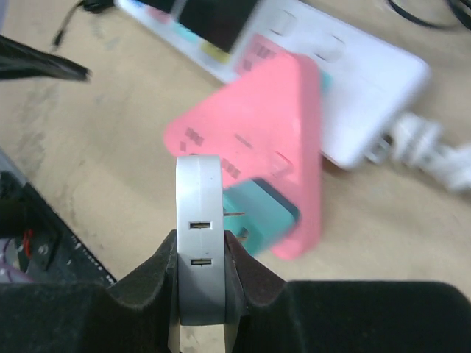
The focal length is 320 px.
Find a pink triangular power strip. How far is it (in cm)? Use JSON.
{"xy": [254, 124], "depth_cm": 21.1}
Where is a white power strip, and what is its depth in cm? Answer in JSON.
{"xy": [379, 75], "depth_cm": 19.6}
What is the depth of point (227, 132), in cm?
22.8
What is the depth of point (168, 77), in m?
0.339
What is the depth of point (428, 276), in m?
0.204
